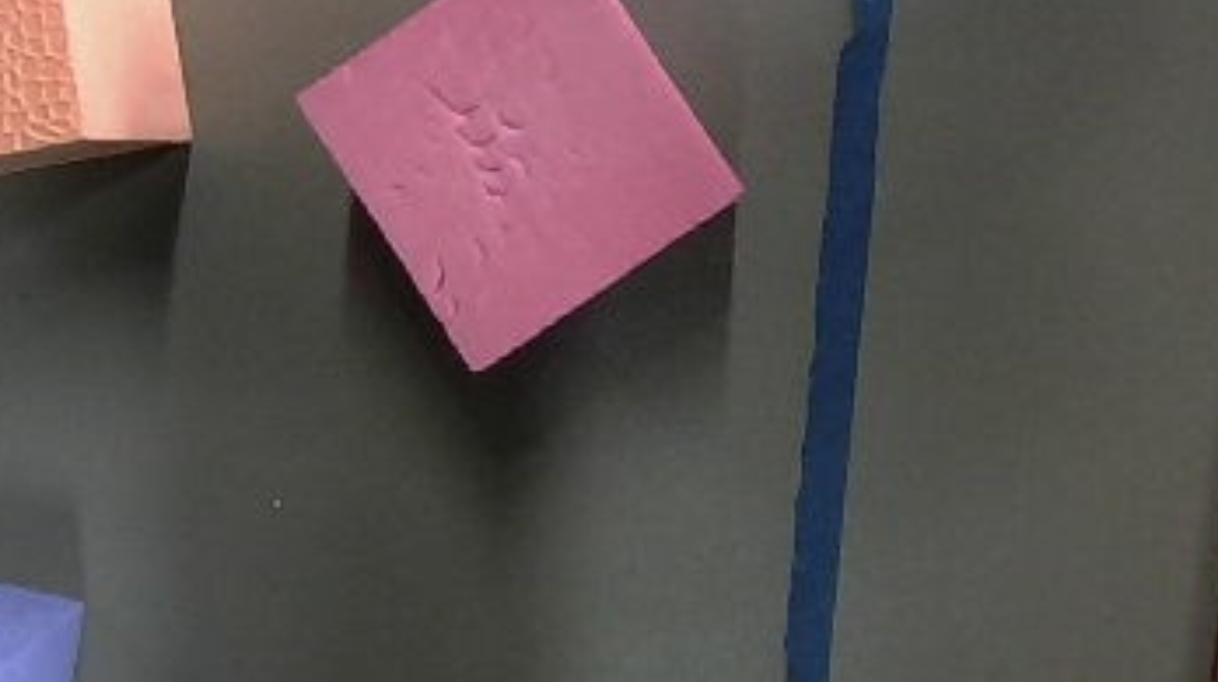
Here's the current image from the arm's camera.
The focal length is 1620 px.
(1) The magenta cube located at (519, 145): how wide (mm)? Answer in JSON.
Solution: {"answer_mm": 59}
(2) Tell me how far into the scene the magenta cube located at (519, 145) sits, measured from the camera. In mm, please. Answer in JSON.
Solution: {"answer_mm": 295}
